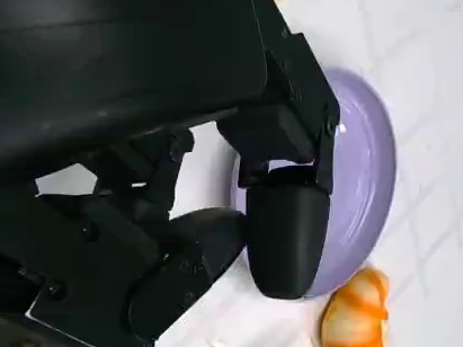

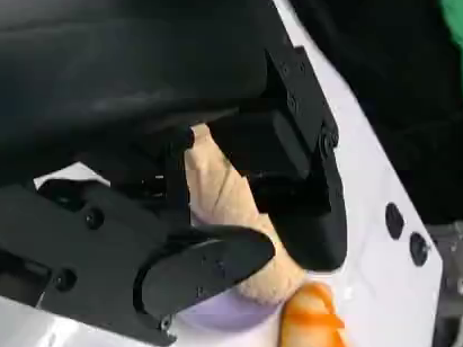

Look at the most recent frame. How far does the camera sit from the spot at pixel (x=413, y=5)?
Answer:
78.1 cm
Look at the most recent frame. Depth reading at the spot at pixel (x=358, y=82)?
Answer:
90.9 cm
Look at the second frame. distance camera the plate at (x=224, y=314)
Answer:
37.2 cm
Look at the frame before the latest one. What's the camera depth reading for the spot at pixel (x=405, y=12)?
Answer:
44.5 cm
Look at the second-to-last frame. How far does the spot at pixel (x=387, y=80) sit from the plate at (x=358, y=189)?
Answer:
11.6 cm
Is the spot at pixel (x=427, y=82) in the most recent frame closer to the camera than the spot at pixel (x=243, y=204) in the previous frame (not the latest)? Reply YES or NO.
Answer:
NO
